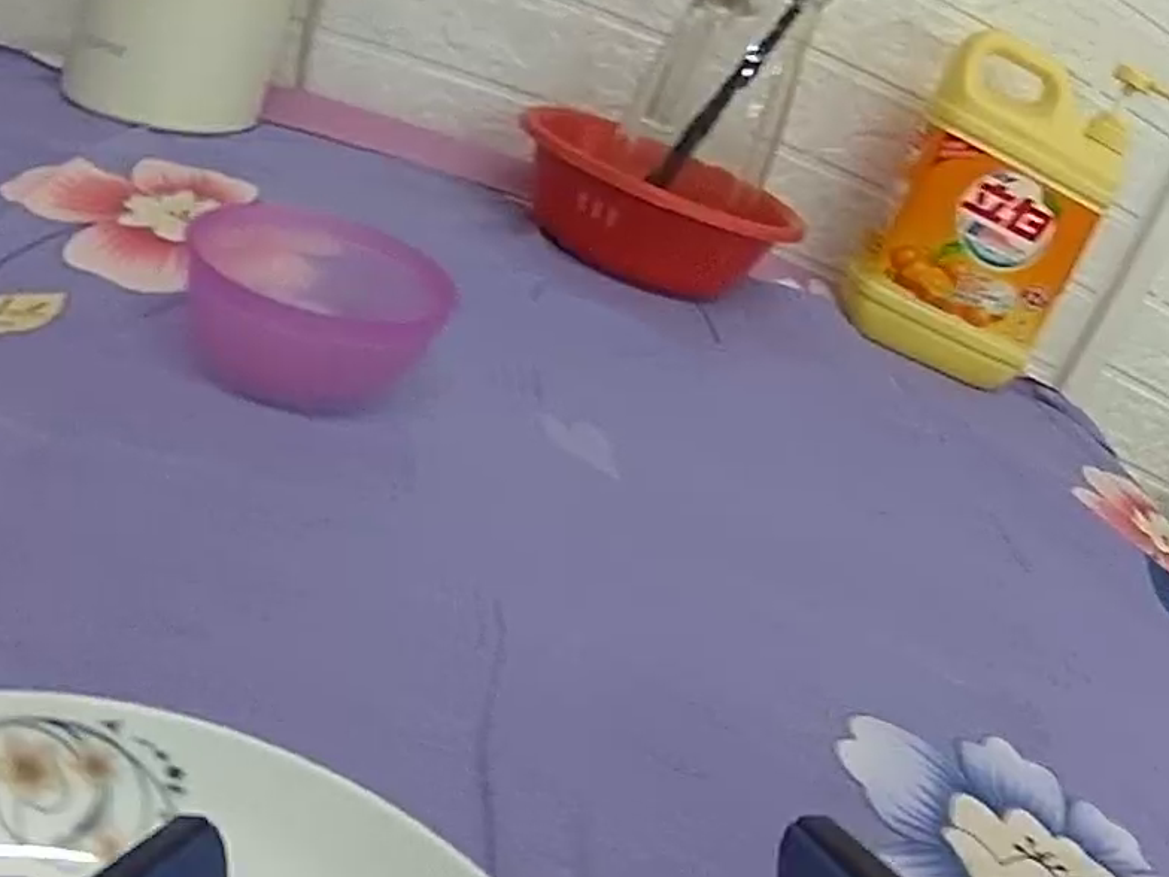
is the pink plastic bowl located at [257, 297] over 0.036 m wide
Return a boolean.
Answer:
True
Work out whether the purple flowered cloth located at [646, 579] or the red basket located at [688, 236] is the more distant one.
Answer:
Looks like the red basket.
